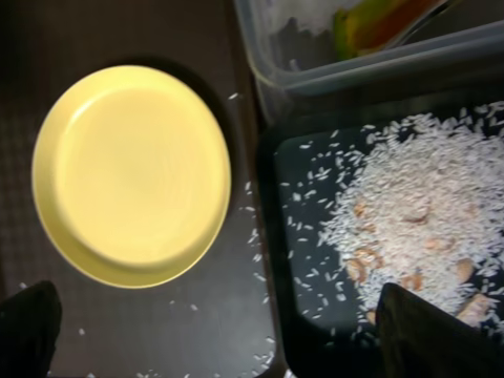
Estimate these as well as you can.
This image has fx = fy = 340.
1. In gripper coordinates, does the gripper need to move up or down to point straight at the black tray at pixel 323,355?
down
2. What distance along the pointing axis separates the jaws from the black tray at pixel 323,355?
about 4.5 in
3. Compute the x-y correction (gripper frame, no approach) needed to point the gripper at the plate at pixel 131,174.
left 2.9 in, down 1.7 in
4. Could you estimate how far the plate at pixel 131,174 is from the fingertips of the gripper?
about 8.8 in
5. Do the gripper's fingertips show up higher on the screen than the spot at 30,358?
yes
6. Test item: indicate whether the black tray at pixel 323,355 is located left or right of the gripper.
right
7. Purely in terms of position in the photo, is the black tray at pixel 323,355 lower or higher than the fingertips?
lower
